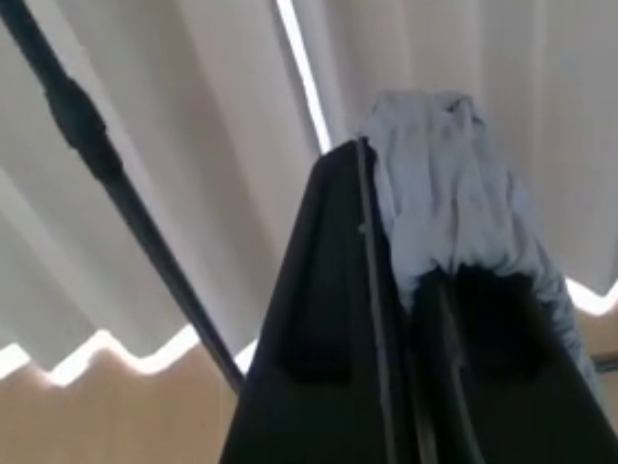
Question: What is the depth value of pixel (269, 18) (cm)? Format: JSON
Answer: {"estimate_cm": 77.7}

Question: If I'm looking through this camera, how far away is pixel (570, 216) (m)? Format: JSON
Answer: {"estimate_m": 1.155}

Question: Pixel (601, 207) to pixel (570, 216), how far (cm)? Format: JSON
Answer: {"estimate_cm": 5.6}

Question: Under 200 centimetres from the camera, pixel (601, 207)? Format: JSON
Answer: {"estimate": true}

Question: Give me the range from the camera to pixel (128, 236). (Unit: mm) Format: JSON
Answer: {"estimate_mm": 1134}

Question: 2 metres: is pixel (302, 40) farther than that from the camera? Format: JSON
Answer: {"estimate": false}

